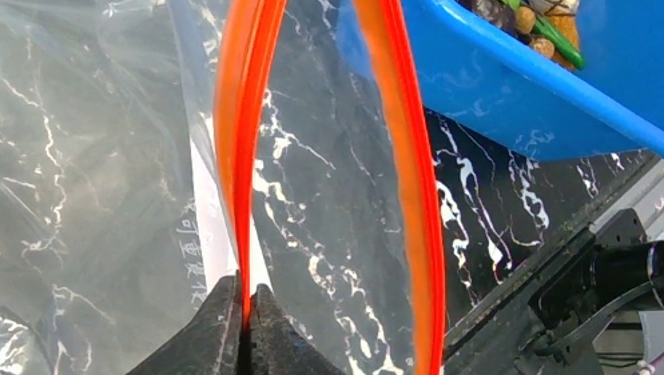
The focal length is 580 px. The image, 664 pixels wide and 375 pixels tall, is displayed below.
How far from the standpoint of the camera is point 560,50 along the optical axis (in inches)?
21.88

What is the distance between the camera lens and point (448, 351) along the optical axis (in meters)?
0.457

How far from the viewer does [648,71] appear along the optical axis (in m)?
0.535

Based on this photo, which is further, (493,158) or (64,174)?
(493,158)

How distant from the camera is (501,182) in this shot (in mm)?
539

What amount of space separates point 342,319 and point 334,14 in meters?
0.237

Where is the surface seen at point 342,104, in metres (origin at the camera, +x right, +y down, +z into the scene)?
(0.006, -0.063, 0.450)

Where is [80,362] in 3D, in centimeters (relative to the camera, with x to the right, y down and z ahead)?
(-13.7, 9.6, 29.5)

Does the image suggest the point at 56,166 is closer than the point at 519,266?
Yes

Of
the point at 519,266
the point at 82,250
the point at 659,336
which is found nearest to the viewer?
the point at 82,250

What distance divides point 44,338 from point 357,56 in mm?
306

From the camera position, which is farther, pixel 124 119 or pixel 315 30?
pixel 315 30

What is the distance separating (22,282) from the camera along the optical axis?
0.287 metres

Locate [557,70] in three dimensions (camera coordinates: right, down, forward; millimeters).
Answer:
(140, -73, 389)

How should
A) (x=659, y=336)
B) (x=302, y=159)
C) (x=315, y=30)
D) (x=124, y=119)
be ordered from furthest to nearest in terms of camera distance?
(x=659, y=336)
(x=315, y=30)
(x=302, y=159)
(x=124, y=119)

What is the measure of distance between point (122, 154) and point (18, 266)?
8.9 centimetres

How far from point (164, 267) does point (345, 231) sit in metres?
0.141

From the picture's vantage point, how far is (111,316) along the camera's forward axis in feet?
1.020

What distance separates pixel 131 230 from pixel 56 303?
0.060 meters

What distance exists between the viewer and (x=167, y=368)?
84 millimetres

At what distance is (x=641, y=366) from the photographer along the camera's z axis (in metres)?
0.595

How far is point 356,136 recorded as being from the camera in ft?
1.477

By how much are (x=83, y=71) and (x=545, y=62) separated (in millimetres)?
284
